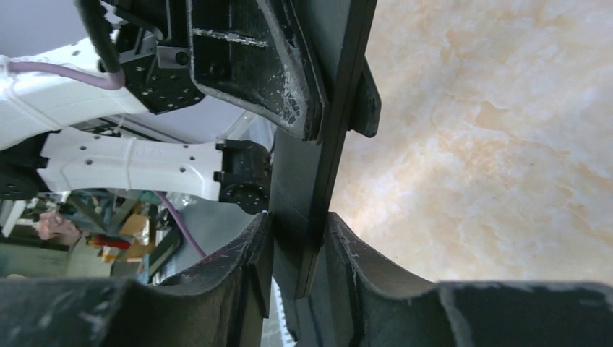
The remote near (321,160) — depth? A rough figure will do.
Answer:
~4 inches.
